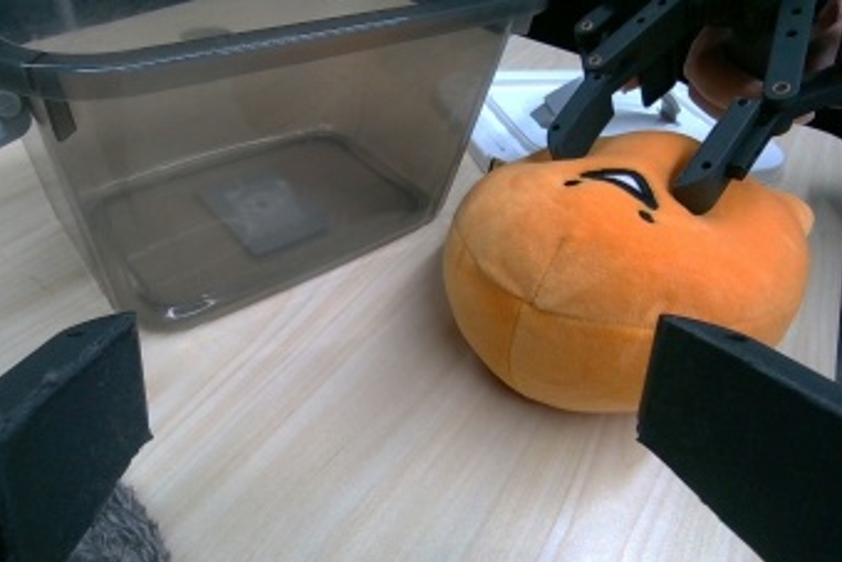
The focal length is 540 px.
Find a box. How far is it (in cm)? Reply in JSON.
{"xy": [246, 139], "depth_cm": 19.4}
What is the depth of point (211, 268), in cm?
23.0
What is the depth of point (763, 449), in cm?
6.5
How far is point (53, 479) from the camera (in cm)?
6.6
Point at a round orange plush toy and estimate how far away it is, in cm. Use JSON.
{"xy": [578, 256], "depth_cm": 17.8}
